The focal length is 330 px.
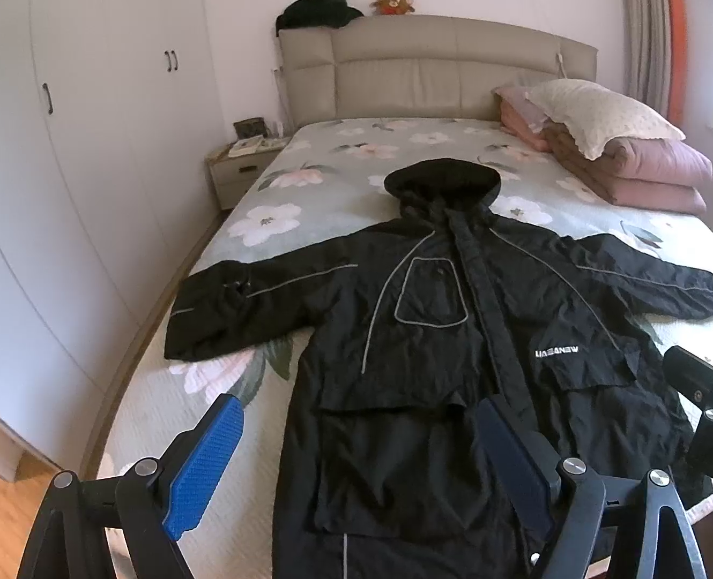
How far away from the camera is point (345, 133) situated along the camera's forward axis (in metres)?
1.38

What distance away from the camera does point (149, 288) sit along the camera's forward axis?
1265 mm

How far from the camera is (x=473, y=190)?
704mm

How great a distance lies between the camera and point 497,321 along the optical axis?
1.422 feet

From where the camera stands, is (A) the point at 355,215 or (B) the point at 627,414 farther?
(A) the point at 355,215

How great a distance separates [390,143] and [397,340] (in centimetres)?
101.4

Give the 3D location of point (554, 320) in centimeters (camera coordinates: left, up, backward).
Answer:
(-28.4, -4.2, -41.2)

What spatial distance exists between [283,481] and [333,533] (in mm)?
73

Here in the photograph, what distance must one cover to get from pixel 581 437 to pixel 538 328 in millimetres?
169

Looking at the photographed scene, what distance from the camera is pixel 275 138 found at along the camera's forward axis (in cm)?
174.4

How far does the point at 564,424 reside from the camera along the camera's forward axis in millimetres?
296

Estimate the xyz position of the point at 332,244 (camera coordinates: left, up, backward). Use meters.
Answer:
(0.044, 0.083, -0.604)

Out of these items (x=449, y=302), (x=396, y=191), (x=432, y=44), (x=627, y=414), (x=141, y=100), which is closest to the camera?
(x=627, y=414)

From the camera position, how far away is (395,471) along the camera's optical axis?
0.29 m

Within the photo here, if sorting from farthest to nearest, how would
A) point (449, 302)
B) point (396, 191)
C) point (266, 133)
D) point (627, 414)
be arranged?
point (266, 133) → point (396, 191) → point (449, 302) → point (627, 414)

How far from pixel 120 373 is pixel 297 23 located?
187.2cm

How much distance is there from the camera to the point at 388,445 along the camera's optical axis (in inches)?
12.18

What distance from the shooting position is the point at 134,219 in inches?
45.10

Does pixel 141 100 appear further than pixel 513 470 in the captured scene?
Yes

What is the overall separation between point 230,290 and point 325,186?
534mm

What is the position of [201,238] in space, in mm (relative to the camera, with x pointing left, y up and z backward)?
(863, 289, -1681)

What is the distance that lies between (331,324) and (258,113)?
1864 millimetres

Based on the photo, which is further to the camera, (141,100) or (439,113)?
(439,113)
